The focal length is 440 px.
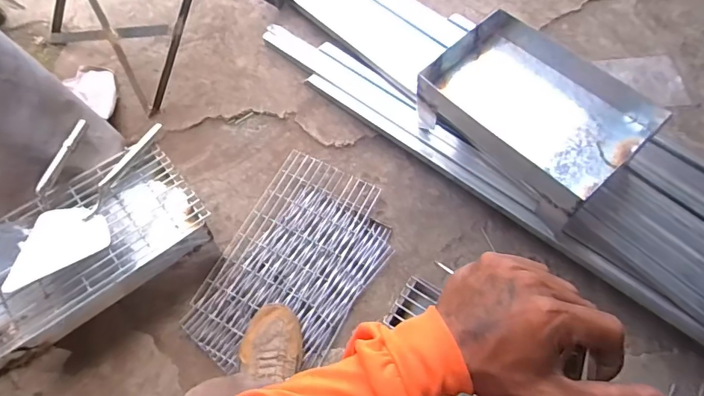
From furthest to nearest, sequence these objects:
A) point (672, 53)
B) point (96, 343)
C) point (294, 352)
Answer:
point (672, 53)
point (96, 343)
point (294, 352)

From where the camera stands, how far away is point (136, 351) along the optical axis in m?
0.839

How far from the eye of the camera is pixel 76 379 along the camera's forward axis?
32.41 inches

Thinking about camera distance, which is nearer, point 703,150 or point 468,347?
point 468,347

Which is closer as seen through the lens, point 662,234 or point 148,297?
point 662,234

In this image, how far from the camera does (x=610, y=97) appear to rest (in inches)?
31.42

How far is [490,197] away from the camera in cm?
89.7

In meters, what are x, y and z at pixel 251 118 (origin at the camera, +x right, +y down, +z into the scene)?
(-0.243, -0.192, 1.069)

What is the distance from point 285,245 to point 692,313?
0.730 m

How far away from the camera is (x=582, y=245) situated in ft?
2.743

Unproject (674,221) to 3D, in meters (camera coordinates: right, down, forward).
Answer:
(0.581, 0.042, 0.797)

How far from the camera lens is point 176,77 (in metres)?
1.148

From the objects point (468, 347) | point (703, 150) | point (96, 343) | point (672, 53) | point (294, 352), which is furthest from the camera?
point (672, 53)

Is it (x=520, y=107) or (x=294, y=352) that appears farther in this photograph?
(x=520, y=107)

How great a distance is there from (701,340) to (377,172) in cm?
66.3

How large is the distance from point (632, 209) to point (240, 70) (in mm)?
928

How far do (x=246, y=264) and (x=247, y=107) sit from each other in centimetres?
40.2

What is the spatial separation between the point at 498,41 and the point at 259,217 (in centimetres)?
61.5

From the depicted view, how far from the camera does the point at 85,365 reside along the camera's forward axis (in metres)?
0.832

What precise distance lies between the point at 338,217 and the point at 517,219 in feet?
1.182

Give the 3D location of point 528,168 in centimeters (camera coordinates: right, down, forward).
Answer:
(31.0, -5.2, 77.5)

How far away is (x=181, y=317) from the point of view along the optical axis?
856 mm

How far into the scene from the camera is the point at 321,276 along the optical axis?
877 millimetres
